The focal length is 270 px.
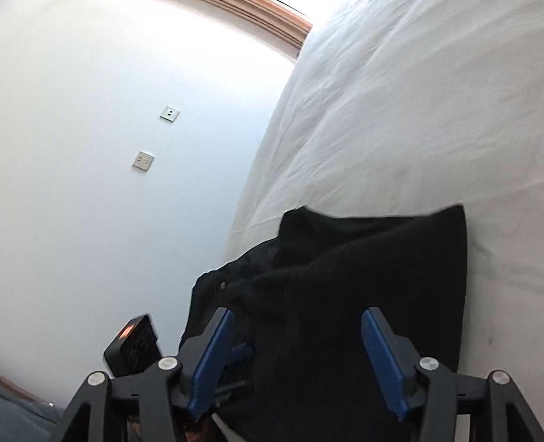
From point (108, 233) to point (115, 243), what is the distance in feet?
0.201

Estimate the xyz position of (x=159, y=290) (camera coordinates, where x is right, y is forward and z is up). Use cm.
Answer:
(-55.2, 116.1, -32.2)

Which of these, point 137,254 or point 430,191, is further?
point 137,254

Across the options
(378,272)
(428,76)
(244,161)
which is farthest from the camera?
(244,161)

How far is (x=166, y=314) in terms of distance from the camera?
114.7 cm

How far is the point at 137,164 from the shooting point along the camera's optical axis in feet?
4.075

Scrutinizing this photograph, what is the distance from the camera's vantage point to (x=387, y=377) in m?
0.069

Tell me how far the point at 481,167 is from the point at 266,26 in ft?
7.987

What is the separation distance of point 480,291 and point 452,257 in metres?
0.026

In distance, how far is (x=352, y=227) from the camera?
0.660 feet

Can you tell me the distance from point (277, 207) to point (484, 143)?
0.284 meters

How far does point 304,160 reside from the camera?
36.4cm

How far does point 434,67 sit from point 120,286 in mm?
1332

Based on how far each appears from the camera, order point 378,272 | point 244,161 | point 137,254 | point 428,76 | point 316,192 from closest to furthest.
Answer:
1. point 378,272
2. point 428,76
3. point 316,192
4. point 137,254
5. point 244,161

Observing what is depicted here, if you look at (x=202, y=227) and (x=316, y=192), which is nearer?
(x=316, y=192)

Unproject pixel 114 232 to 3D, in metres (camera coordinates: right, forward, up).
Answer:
(-0.771, 1.122, -0.039)

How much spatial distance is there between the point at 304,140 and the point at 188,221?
1.031 m

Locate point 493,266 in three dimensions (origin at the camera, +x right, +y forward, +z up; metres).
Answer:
(0.113, 0.098, -0.021)

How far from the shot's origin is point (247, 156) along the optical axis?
1538 mm

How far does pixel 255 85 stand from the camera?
5.607ft

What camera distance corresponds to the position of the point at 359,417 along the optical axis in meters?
0.124

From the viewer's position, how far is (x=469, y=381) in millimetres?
56

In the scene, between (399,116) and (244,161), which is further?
(244,161)
